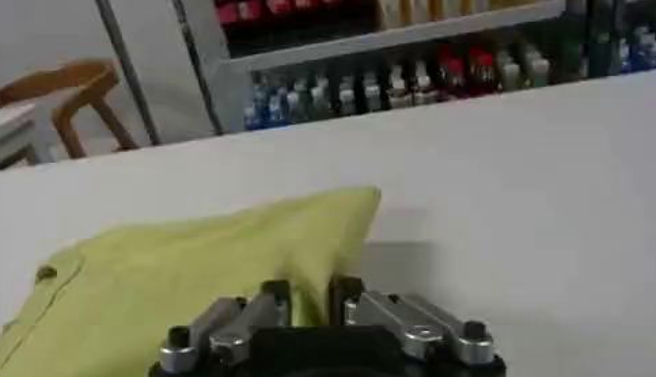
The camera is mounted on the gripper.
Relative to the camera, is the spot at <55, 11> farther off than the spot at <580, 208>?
yes
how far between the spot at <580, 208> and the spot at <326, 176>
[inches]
Close to 8.1 inches.
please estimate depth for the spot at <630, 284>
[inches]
About 9.9 inches from the camera.
